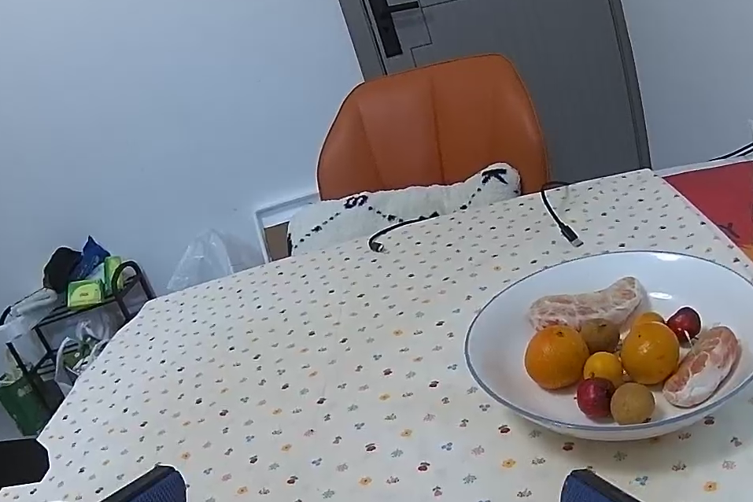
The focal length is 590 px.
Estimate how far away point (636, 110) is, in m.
1.77
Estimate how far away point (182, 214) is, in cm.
202.0
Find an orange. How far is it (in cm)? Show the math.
Pixel: (556, 354)
Opposite edges: (545, 388), (566, 325)
Size in the image = sqrt((566 - 545)^2 + (388 - 325)^2) = 66 px
Real size ≈ 4.2 cm
Depth = focal length * real size / size in the image = 590 * 4.2 / 66 = 37.5 cm
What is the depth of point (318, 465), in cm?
38.9
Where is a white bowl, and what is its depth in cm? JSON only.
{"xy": [678, 279], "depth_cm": 39.6}
